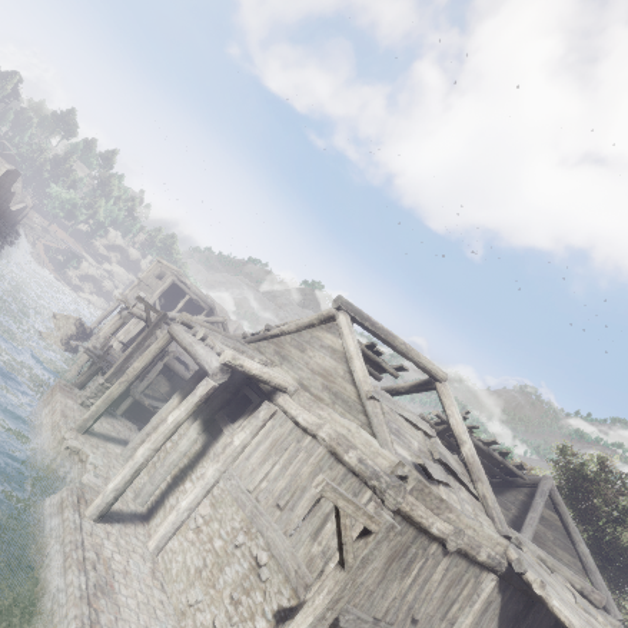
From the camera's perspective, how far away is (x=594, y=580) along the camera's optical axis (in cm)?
1798

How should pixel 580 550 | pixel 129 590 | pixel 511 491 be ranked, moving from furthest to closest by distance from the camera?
1. pixel 511 491
2. pixel 580 550
3. pixel 129 590

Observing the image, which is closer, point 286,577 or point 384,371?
point 286,577

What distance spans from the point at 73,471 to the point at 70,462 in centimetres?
29

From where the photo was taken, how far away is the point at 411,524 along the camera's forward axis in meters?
9.86

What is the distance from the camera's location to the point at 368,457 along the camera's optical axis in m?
10.1

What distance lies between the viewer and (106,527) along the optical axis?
11214 mm

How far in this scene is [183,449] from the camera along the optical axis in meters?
14.0

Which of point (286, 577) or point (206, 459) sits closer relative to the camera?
point (286, 577)

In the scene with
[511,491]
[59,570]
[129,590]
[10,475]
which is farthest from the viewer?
[511,491]

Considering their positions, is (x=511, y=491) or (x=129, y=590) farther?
(x=511, y=491)

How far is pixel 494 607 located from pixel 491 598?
0.36m

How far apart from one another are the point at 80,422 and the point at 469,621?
1273cm

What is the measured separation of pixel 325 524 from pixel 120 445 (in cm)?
1037

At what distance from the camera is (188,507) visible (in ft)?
39.8

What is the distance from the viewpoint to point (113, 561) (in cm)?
1022

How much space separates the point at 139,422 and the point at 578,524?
2305 centimetres

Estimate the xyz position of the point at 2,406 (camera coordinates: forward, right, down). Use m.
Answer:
(15.71, -11.41, 3.40)

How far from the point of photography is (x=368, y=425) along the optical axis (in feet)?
35.1

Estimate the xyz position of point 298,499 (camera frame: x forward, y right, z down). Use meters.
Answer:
(10.38, -0.40, 4.22)

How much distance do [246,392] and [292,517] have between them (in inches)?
186

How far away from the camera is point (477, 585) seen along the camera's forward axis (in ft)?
38.3

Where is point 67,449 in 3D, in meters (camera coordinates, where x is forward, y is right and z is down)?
(13.92, -7.88, 4.34)
